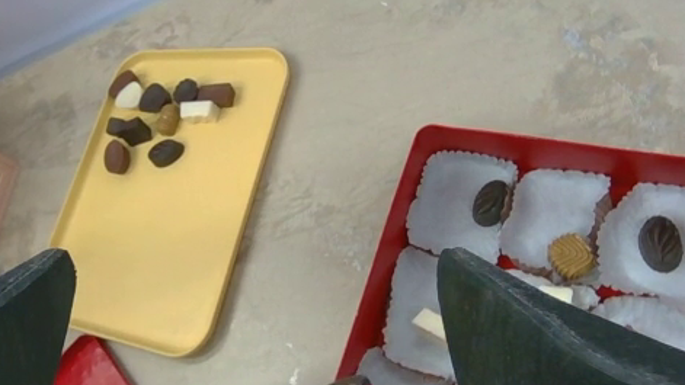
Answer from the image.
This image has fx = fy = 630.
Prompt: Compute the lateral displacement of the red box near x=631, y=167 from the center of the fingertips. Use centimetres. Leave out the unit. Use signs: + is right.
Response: 25

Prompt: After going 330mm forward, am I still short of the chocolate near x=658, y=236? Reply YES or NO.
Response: NO

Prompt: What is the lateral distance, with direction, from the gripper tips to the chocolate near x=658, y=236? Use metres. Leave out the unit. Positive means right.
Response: 0.26

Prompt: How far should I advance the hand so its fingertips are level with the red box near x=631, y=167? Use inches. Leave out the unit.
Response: 8

